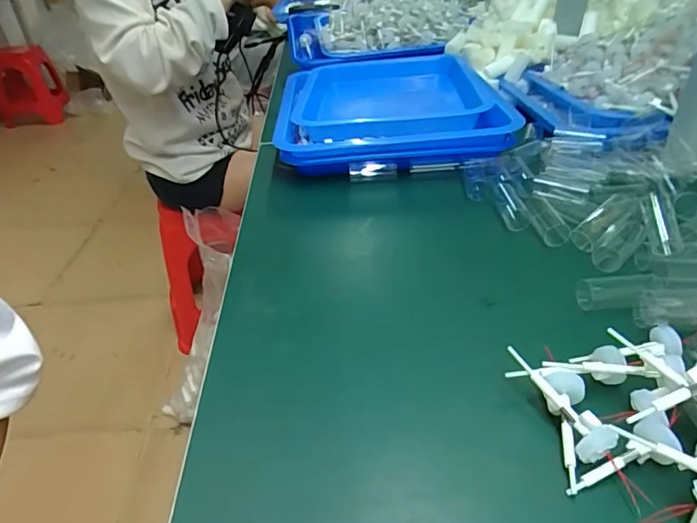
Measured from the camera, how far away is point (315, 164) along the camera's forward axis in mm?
486

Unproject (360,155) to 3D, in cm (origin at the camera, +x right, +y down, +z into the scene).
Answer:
(1.2, -10.9, 48.6)

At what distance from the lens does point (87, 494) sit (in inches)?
40.10

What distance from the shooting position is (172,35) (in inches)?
30.86

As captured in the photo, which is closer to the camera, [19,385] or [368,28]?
[19,385]

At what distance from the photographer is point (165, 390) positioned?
1.231 meters

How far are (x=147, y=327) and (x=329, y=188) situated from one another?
1.159m

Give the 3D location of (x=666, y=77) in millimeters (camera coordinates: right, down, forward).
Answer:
(351, -203, 520)

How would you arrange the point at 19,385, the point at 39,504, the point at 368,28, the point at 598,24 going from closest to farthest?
the point at 19,385
the point at 598,24
the point at 368,28
the point at 39,504

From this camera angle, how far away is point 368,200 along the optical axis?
47.7 cm

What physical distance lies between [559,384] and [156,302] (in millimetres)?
1450

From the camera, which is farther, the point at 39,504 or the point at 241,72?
the point at 241,72

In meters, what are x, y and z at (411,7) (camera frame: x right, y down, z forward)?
(0.105, -0.424, 0.789)

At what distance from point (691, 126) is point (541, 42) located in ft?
1.020

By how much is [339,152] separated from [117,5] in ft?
1.741

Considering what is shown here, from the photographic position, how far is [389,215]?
0.445m

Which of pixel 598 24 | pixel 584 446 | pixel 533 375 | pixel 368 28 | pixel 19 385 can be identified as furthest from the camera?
pixel 368 28

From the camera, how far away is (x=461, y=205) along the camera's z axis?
0.440 meters

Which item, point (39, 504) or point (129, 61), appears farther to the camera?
point (39, 504)

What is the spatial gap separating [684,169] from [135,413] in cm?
123.0

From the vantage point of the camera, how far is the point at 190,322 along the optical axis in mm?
1310

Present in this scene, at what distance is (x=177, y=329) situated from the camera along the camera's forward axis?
1354mm

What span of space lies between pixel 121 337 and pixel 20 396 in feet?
4.129
